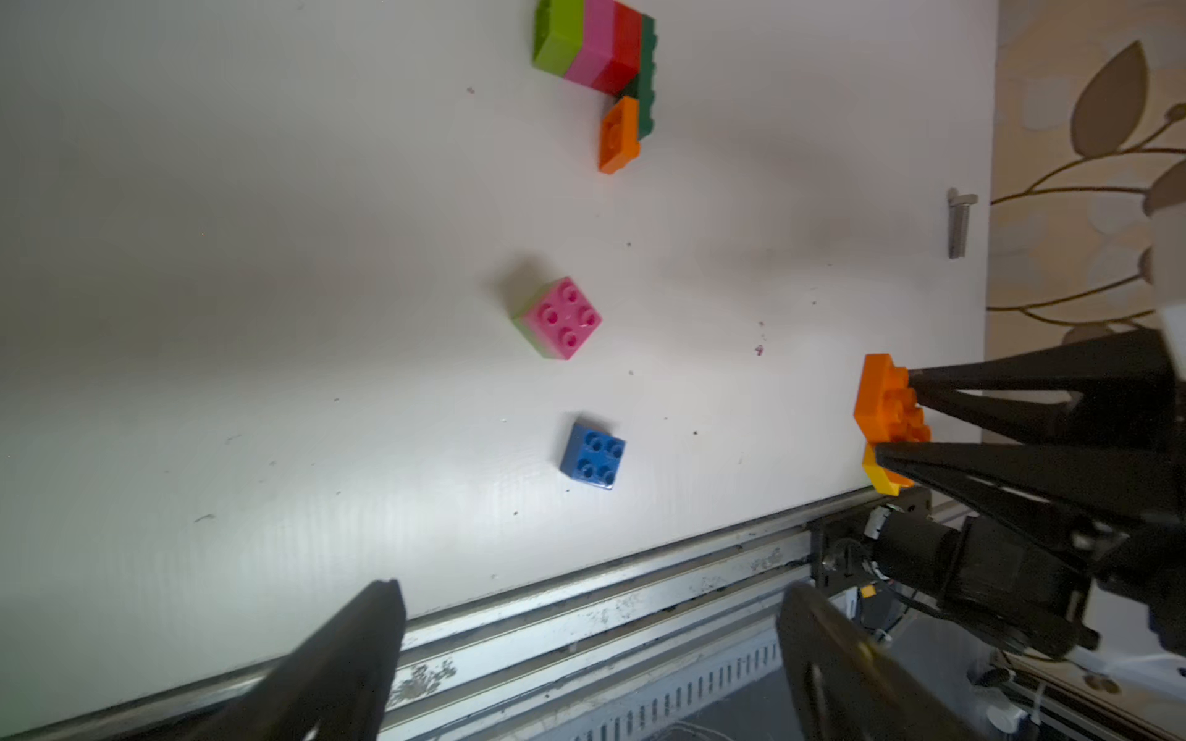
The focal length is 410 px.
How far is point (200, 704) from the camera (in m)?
0.190
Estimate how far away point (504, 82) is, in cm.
24.1
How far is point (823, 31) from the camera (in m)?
0.359
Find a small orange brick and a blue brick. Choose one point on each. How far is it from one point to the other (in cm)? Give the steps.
Small orange brick: at (619, 125), depth ≈ 25.0 cm
Blue brick: at (595, 451), depth ≈ 25.5 cm
Offset in the image plane ≈ 18.7 cm
Depth offset = 25.5 − 25.0 = 0.5 cm
Total distance = √(offset in the image plane² + depth offset²) = √(18.7² + 0.5²) = 18.7 cm
